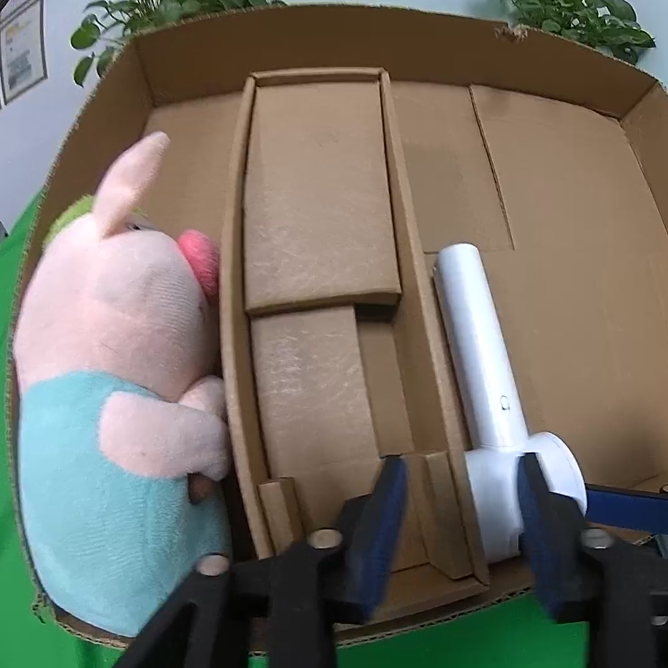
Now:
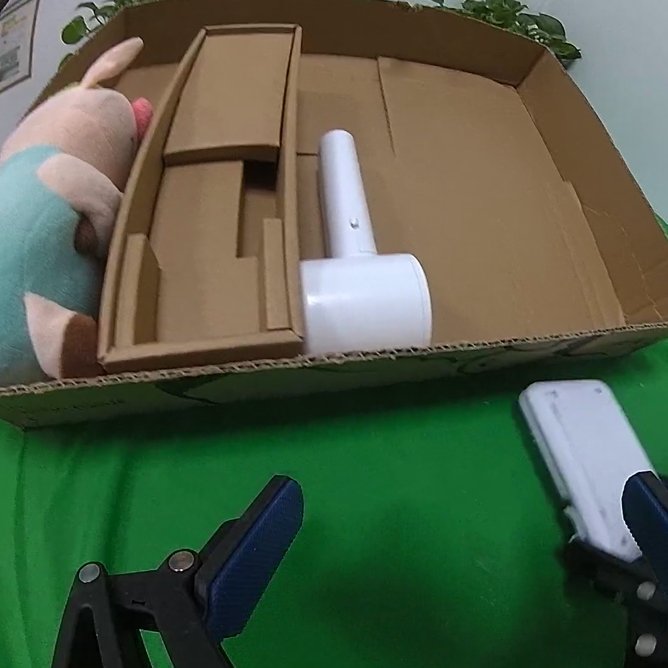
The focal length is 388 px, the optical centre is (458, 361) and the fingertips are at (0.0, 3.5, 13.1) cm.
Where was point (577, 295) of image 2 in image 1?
out of view
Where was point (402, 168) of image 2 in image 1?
[520, 263]
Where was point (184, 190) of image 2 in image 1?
[286, 358]
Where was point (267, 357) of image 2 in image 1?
[457, 609]
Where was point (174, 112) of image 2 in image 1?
[243, 234]
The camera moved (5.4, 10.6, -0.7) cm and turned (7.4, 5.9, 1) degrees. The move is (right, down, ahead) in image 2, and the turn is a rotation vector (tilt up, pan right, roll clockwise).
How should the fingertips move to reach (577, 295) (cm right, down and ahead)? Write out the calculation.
Same point in image 1: out of view, so can't triangulate
Depth by eye ≈ 26.6 cm
Right of the camera ≈ 8.5 cm
Down from the camera ≈ -4.7 cm
Offset = (right, down, depth) − fingertips = (8.5, -4.7, 26.6) − (0.0, 3.5, 13.1) = (8.5, -8.2, 13.5) cm
If I closed now, would that point be between the fingertips? no
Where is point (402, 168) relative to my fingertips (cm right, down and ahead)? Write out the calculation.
Same point in image 1: (520, 263)
Lens distortion: too large to triangulate
Depth by eye ≈ 24.0 cm
Right of the camera ≈ -3.8 cm
Down from the camera ≈ -13.2 cm
Offset = (right, down, depth) − fingertips = (-3.8, -13.2, 24.0) − (0.0, 3.5, 13.1) = (-3.8, -16.7, 10.9) cm
If I closed now, would that point be between the fingertips? no
